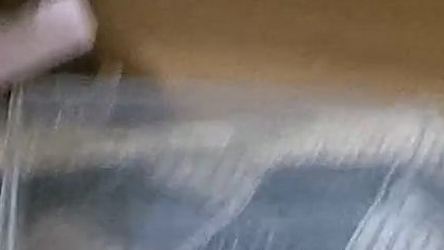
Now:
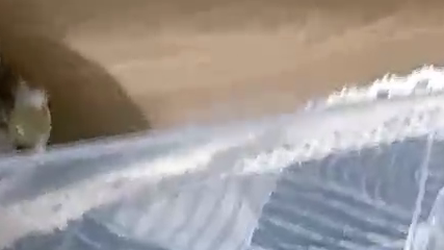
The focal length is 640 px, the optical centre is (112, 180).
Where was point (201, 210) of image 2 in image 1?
[220, 172]
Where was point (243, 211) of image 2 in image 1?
[251, 178]
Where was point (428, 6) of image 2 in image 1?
[413, 68]
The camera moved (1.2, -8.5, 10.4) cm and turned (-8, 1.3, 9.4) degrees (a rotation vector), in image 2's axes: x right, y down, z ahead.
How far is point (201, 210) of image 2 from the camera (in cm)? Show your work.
In image 1: (220, 172)
Lens distortion: small
With the camera's turn undone = (220, 172) rotated by (8, -1.3, -9.4) degrees = (196, 66)
Shift in y = 66 - 210 = -144 px
Pixels from centre = 66 - 180 = -114 px
Depth = (focal length * move down - pixels from centre * move ahead) / shift = (640 * (-8.5) - (-114) * 10.4) / (-144) = (-5440 - (-1185.6)) / (-144) = -4254.4 / (-144) = 29.5 cm
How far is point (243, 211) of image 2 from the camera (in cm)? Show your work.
In image 1: (251, 178)
Lens distortion: small
With the camera's turn undone = (251, 178) rotated by (8, -1.3, -9.4) degrees = (228, 67)
Shift in y = 67 - 211 = -144 px
Pixels from centre = 67 - 180 = -113 px
Depth = (focal length * move down - pixels from centre * move ahead) / shift = (640 * (-8.5) - (-113) * 10.4) / (-144) = (-5440 - (-1175.2)) / (-144) = -4264.8 / (-144) = 29.6 cm
